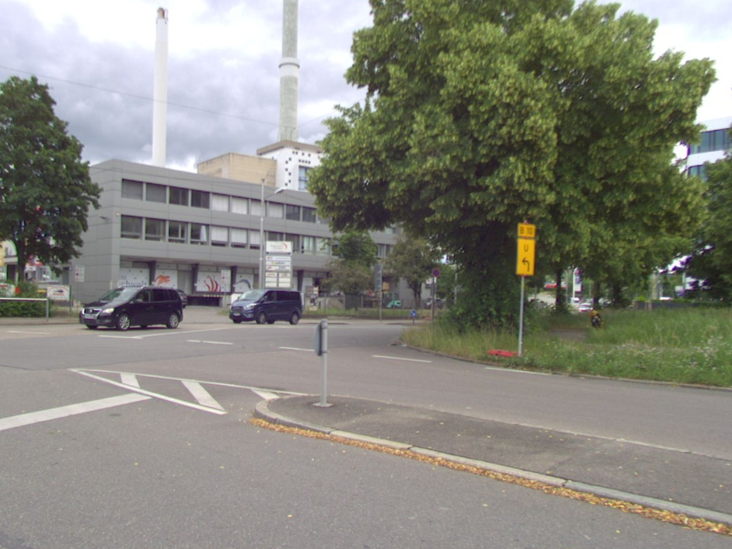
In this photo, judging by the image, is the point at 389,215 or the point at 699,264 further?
the point at 699,264

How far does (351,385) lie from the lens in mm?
10362

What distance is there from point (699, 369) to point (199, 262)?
1994 inches

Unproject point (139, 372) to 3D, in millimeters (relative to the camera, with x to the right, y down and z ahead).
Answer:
(-4124, 1748, 10927)

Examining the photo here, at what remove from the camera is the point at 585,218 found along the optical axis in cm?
1818

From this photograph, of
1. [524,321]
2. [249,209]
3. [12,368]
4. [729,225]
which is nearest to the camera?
[12,368]

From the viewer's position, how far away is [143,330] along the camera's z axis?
23510mm

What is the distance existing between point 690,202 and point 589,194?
2704 millimetres

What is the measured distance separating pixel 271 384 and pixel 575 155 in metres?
12.2

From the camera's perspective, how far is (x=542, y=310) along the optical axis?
19.9 metres

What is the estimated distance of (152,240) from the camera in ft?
190

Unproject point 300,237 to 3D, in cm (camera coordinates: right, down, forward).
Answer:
(-732, -405, 6941)

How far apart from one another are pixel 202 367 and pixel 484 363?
25.5 feet

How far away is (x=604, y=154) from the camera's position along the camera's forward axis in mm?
17909

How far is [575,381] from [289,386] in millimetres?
6481

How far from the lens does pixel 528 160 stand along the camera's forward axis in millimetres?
16694

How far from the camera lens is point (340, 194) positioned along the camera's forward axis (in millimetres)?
20036

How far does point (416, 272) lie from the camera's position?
60.9 metres

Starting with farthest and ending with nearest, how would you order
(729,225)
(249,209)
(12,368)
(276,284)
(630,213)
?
(249,209)
(276,284)
(729,225)
(630,213)
(12,368)

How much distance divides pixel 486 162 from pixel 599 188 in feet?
9.54

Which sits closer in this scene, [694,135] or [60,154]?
[694,135]

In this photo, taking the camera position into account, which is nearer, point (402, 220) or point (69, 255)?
point (402, 220)

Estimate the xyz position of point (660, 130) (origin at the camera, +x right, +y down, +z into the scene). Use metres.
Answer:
(7.20, -3.48, 17.08)
